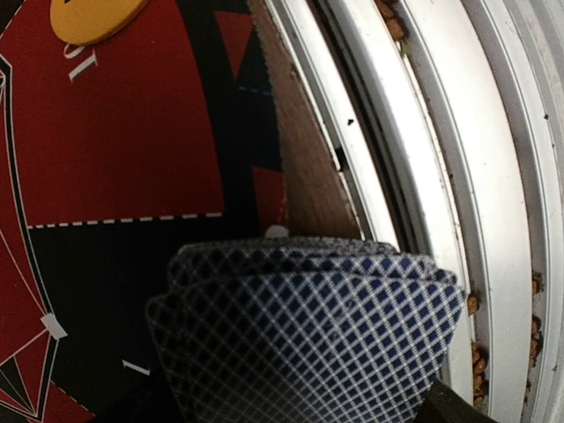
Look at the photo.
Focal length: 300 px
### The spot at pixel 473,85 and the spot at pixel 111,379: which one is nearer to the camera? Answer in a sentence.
Out of the spot at pixel 473,85 and the spot at pixel 111,379, closest to the camera is the spot at pixel 473,85.

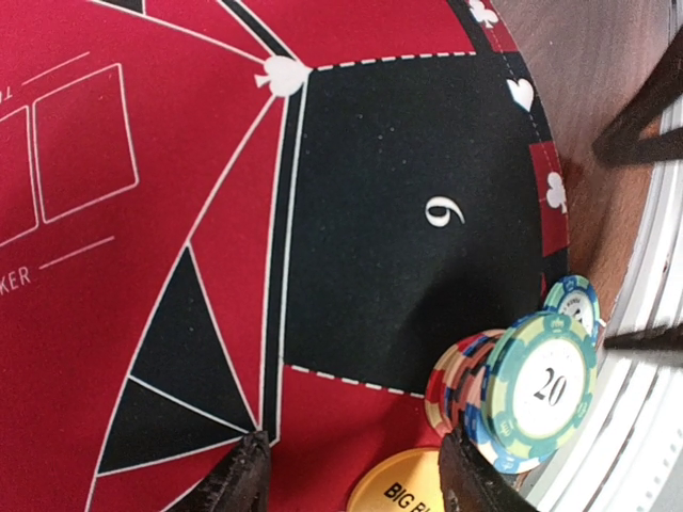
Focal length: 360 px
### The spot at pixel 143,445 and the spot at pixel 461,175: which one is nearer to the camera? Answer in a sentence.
Out of the spot at pixel 143,445 and the spot at pixel 461,175, closest to the camera is the spot at pixel 143,445.

